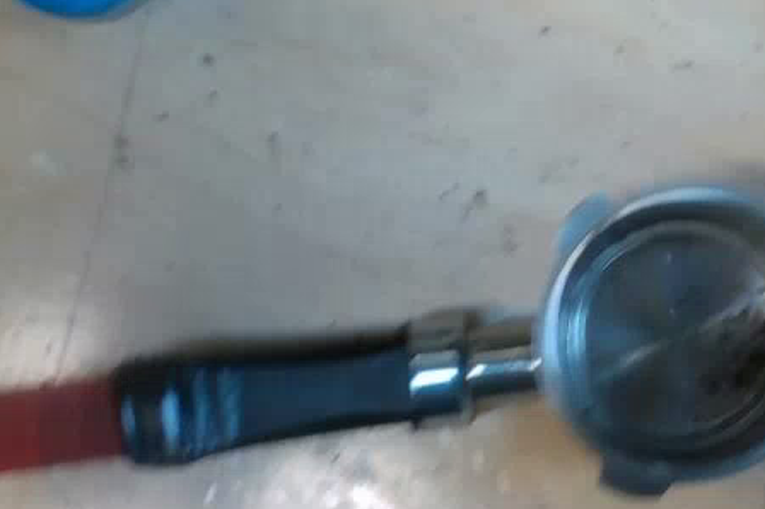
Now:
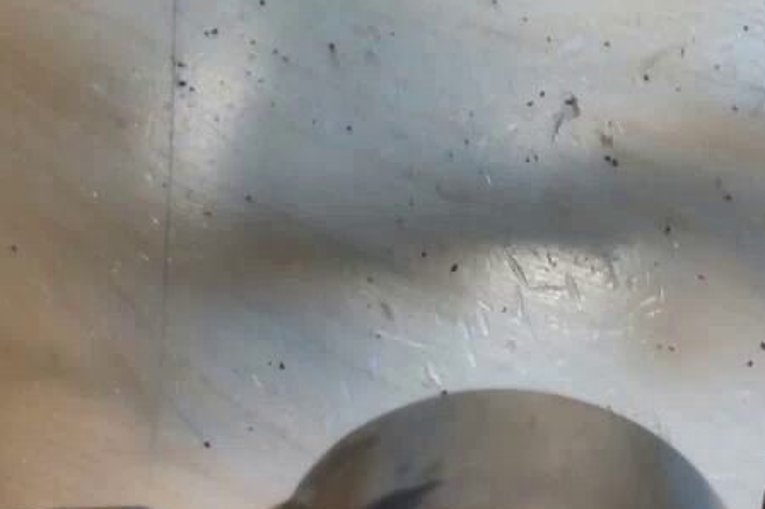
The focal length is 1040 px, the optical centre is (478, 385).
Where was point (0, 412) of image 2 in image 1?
out of view
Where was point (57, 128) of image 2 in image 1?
out of view
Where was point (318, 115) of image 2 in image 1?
[254, 213]
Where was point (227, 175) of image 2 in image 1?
[157, 262]
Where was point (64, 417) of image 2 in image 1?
out of view
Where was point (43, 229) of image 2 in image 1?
out of view
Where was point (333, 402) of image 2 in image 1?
[229, 481]
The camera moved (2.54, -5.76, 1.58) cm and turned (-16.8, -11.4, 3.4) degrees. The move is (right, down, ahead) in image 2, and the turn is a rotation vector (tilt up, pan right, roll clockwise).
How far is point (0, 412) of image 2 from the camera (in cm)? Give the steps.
In image 1: out of view, so can't triangulate
Depth by eye ≈ 30.1 cm
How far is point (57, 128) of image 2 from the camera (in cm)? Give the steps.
In image 1: out of view, so can't triangulate
Depth by eye ≈ 25.9 cm
